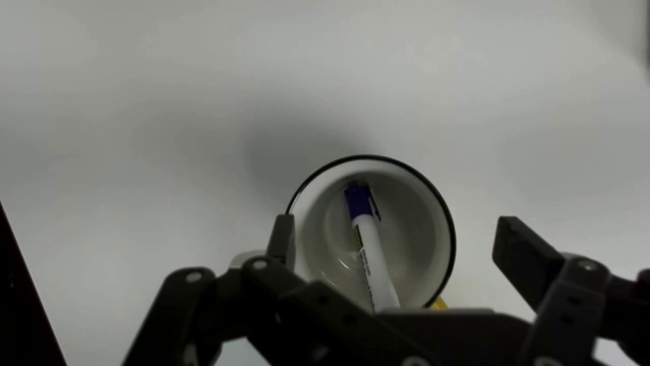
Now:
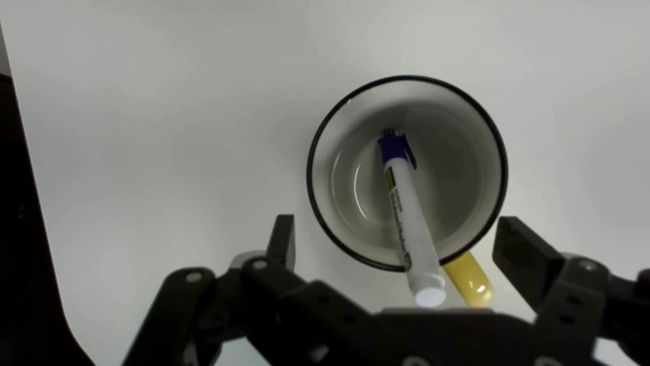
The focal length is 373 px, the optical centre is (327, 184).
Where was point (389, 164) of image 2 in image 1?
[355, 223]
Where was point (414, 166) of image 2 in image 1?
[379, 218]
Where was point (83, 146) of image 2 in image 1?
[65, 221]
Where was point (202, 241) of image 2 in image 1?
hidden
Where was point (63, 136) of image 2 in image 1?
[45, 214]
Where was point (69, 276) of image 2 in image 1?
[73, 346]
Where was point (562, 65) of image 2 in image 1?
[500, 105]
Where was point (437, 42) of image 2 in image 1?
[387, 92]
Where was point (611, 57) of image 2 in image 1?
[541, 93]
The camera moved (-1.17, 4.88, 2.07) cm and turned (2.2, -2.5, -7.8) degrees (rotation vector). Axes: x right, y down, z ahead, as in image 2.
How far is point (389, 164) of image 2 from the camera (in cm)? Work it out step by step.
Match in image 1: (355, 223)
Lens distortion: small
Corrected for the turn = (355, 223) rotated by (-2.2, 2.5, 7.8) degrees = (365, 242)
Shift in y = 242 - 164 = 78 px
Pixels from centre = 242 - 184 = 58 px
Depth = (focal length * move down - pixels from centre * move ahead) / shift = (373 * 4.88 - 58 * 2.07) / 78 = (1820.24 - 120.06) / 78 = 1700.18 / 78 = 21.8 cm
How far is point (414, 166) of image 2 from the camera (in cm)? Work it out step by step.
Match in image 1: (379, 218)
Lens distortion: small
Corrected for the turn = (379, 218) rotated by (-2.2, 2.5, 7.8) degrees = (390, 241)
Shift in y = 241 - 166 = 75 px
Pixels from centre = 241 - 184 = 57 px
Depth = (focal length * move down - pixels from centre * move ahead) / shift = (373 * 4.88 - 57 * 2.07) / 75 = (1820.24 - 117.99) / 75 = 1702.25 / 75 = 22.7 cm
